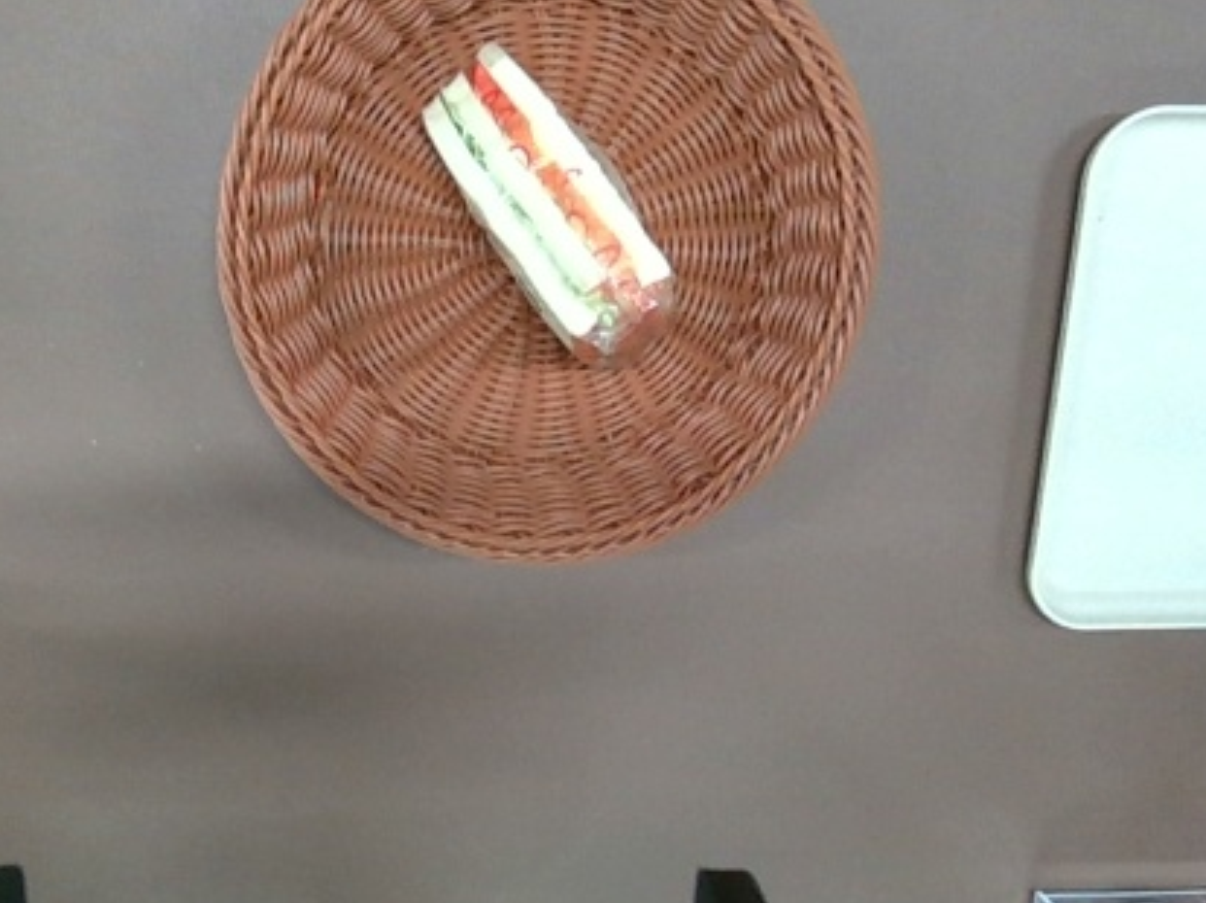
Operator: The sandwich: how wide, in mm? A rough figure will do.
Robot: Roughly 52 mm.
